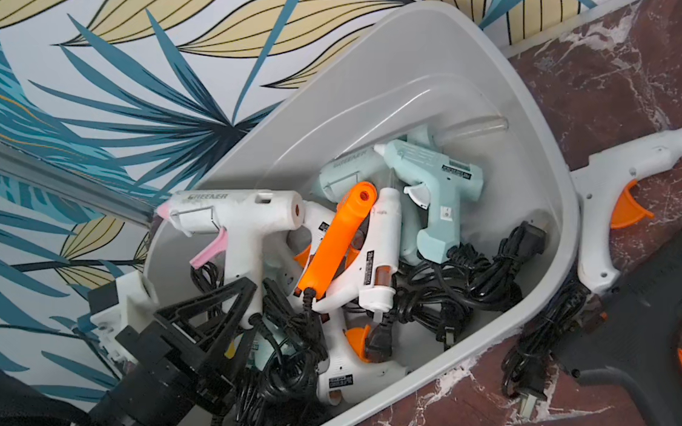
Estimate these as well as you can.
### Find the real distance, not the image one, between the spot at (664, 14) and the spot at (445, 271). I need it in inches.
11.6

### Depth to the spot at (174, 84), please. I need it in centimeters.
57.4

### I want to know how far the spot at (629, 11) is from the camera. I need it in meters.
0.363

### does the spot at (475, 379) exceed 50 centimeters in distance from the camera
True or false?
false

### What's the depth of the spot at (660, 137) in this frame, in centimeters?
28.3

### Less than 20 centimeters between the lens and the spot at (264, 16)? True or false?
false

